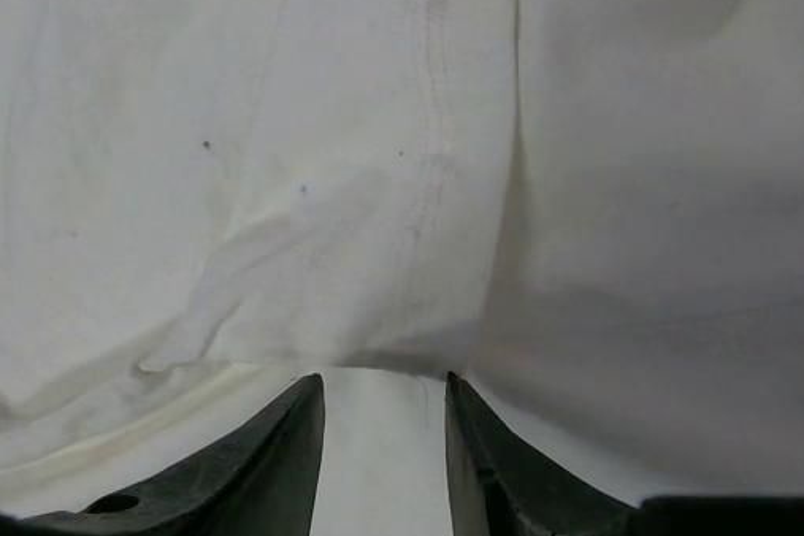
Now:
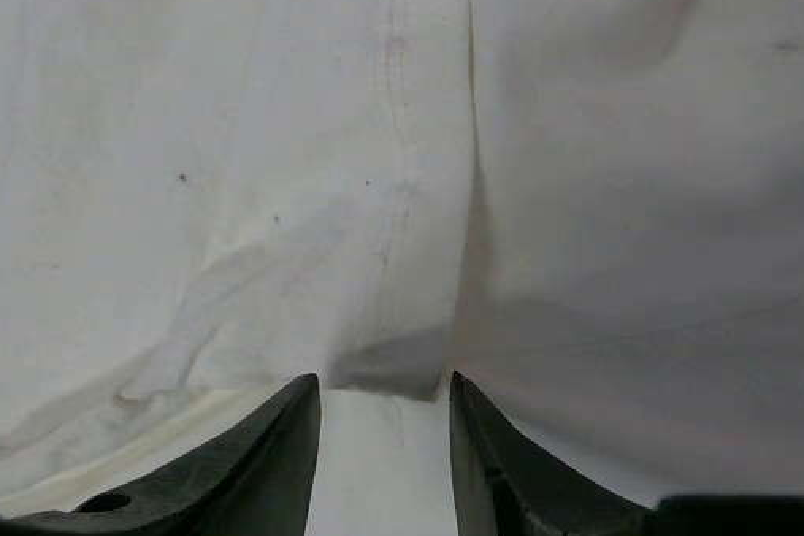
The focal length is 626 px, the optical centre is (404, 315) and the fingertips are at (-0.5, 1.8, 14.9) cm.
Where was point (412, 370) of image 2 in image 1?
[440, 349]
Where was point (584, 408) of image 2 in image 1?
[619, 393]
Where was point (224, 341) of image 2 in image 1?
[246, 315]
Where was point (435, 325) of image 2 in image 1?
[467, 304]
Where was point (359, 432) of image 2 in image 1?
[381, 411]
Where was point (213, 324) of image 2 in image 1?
[235, 297]
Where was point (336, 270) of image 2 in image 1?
[365, 243]
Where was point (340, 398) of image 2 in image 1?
[363, 377]
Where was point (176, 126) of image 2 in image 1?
[201, 90]
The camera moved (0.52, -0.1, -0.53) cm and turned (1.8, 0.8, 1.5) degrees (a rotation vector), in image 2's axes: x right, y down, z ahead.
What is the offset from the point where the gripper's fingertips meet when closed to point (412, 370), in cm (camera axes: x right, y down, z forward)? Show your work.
Match in image 1: (440, 349)
Lens distortion: small
Corrected for the turn = (440, 349) rotated by (-1.8, -0.8, -1.5) degrees = (432, 368)
Disparity in x = 432 - 412 = 20 px
Pixels from centre = 432 - 404 = 28 px
Depth = (focal length × move right - pixels from centre × move ahead) / disparity = (626 × 0.52 - 28 × (-0.53)) / 20 = (325.52 - (-14.84)) / 20 = 340.36 / 20 = 17.0 cm
Right of the camera = (x - centre x) × depth / focal length = (412 - 404) × 17.0 / 626 = 0.2 cm
Down from the camera = (y - centre y) × depth / focal length = (370 - 315) × 17.0 / 626 = 1.5 cm
Offset = (right, down, depth) - fingertips = (0.2, 1.5, 17.0) - (-0.5, 1.8, 14.9) = (0.7, -0.3, 2.1) cm
Between the fingers? no
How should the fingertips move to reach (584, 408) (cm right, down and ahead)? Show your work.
Match in image 1: (619, 393)
Lens distortion: small
Corrected for the turn = (619, 393) rotated by (-1.8, -0.8, -1.5) degrees = (612, 407)
Disparity in x = 612 - 584 = 28 px
Pixels from centre = 612 - 404 = 208 px
Depth = (focal length × move right - pixels from centre × move ahead) / disparity = (626 × 0.52 - 208 × (-0.53)) / 28 = (325.52 - (-110.24)) / 28 = 435.76 / 28 = 15.6 cm
Right of the camera = (x - centre x) × depth / focal length = (584 - 404) × 15.6 / 626 = 4.5 cm
Down from the camera = (y - centre y) × depth / focal length = (408 - 315) × 15.6 / 626 = 2.3 cm
Offset = (right, down, depth) - fingertips = (4.5, 2.3, 15.6) - (-0.5, 1.8, 14.9) = (5.0, 0.5, 0.7) cm
Between the fingers? no
